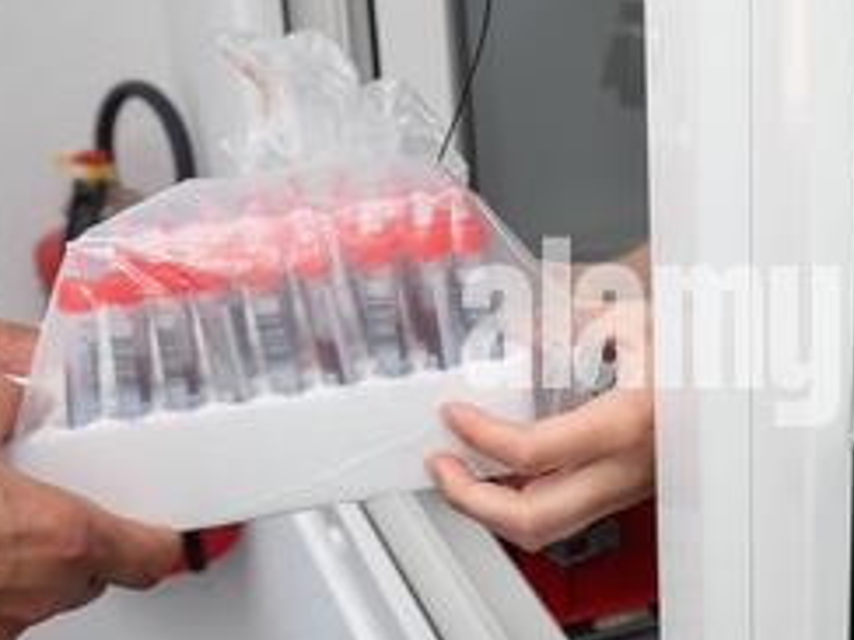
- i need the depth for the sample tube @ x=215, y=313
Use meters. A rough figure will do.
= 1.13
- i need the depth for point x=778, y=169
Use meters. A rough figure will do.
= 1.00
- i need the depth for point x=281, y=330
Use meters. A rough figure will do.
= 1.12
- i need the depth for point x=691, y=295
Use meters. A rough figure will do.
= 1.02
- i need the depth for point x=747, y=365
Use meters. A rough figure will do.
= 1.02
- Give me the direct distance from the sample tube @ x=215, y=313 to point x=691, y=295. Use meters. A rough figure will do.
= 0.25
